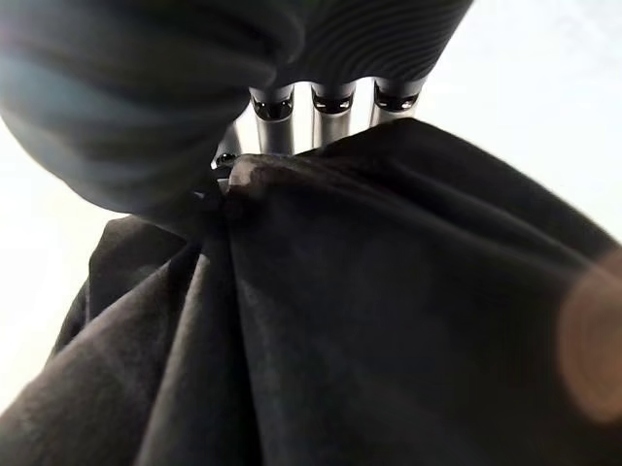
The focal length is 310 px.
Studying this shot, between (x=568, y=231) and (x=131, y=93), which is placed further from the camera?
(x=568, y=231)

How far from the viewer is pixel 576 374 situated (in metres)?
0.057

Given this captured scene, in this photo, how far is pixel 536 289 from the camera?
6.9cm

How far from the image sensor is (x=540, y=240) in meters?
0.074

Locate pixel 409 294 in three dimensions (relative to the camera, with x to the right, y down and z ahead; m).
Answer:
(0.026, 0.011, 0.070)

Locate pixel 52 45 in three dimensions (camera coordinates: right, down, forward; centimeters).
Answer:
(-3.1, -2.6, 3.9)

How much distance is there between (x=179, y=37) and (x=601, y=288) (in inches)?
3.60

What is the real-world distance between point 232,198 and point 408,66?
5.7cm

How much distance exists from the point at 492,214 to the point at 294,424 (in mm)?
68

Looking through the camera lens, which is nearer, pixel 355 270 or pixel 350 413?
pixel 350 413

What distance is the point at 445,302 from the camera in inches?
2.70

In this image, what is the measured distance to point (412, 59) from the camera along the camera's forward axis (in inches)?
3.03

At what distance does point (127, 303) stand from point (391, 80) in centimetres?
8.6

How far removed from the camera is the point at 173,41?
1.68 inches

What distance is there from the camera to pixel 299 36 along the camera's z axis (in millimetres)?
62

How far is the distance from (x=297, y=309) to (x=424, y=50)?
0.069 meters

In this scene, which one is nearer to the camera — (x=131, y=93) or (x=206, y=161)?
(x=131, y=93)

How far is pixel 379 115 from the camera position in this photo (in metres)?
0.101

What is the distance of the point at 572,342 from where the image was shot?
6.1 cm

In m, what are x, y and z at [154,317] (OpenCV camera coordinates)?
(-0.029, 0.014, 0.063)

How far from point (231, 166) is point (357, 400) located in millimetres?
72
